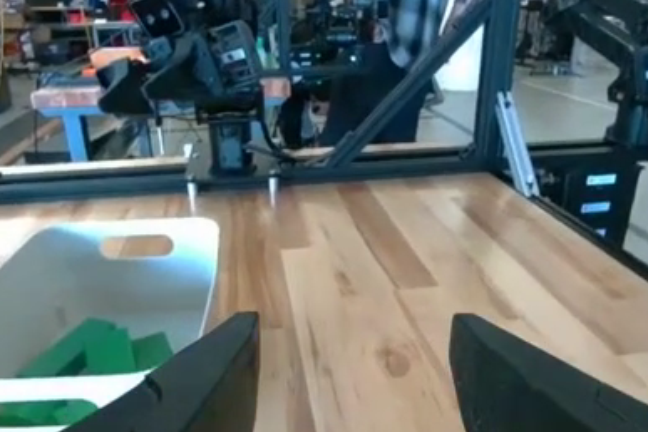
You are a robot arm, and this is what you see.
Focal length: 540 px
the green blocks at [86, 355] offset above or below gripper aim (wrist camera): 14.6 cm down
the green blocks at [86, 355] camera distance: 37.9 cm
